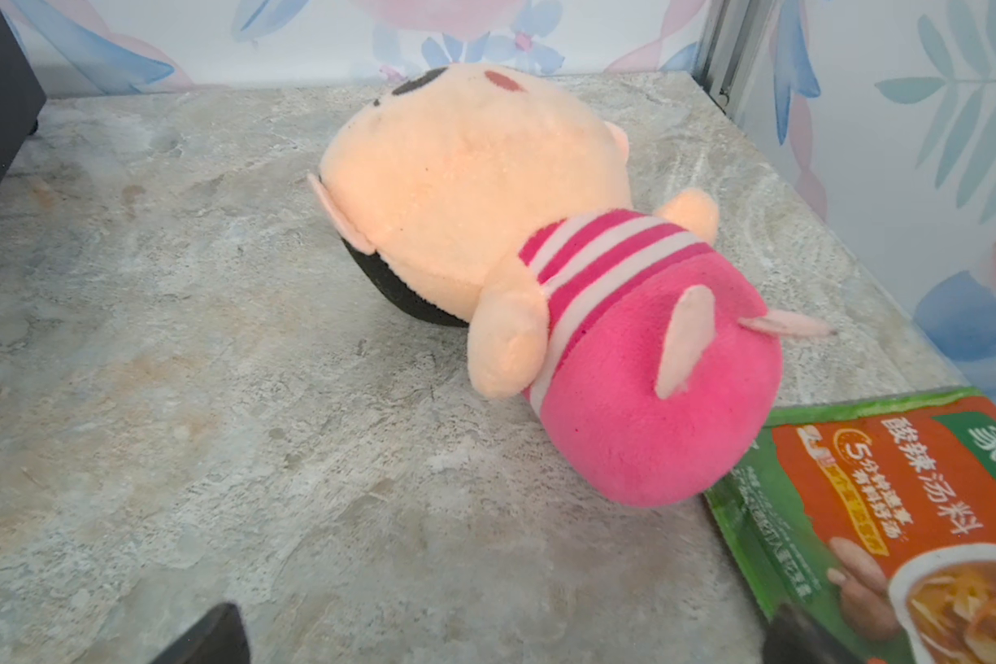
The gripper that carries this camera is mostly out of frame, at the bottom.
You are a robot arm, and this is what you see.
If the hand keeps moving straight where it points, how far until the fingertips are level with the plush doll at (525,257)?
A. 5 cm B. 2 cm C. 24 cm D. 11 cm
D
